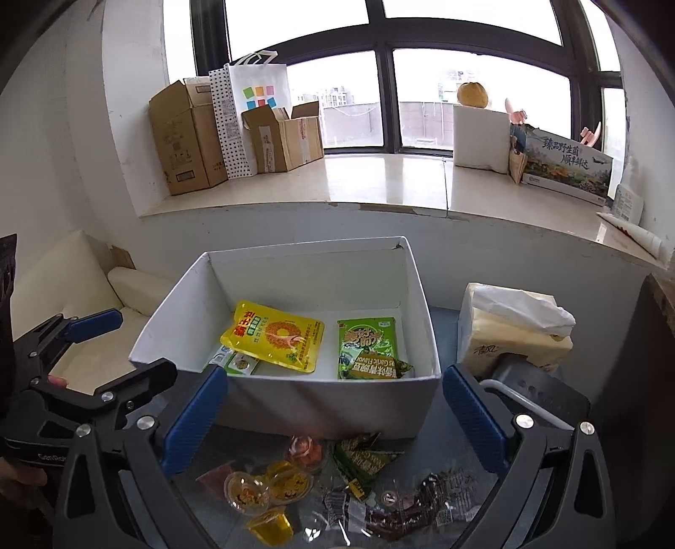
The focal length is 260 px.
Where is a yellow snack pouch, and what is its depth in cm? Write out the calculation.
Pixel: (274, 335)
Opposite edges: (231, 325), (319, 348)
Size in pixels = √((319 - 231)² + (348 - 325)²) = 91 px
Actual size ≈ 12.2 cm
Depth = focal length · actual size / size in pixels = 260 · 12.2 / 91 = 34.9 cm
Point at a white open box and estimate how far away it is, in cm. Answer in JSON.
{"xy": [295, 392], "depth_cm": 18.0}
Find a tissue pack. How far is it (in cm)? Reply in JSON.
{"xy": [514, 333], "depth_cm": 21.9}
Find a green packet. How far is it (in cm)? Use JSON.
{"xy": [362, 457], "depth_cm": 19.3}
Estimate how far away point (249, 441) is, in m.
0.24
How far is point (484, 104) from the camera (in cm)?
48.6
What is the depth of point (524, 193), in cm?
42.3
